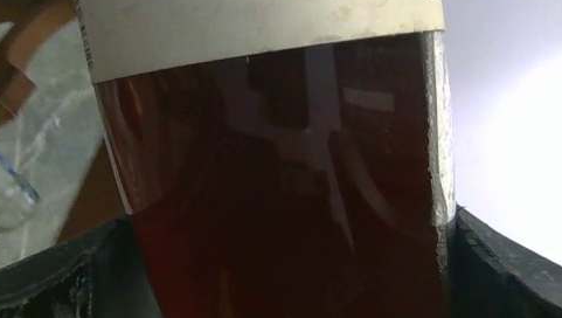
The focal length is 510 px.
Is the spot at pixel (75, 316) nearer than 19 centimetres to the camera or not? Yes
Guess how far the spot at pixel (147, 122) is from the lens. Give it in cm. 8.1
depth from camera for the spot at pixel (490, 256)
Give it in cm. 9.2
Kindly provide the distance between the spot at pixel (147, 122) and the spot at pixel (178, 282). Give it in cm. 3.0
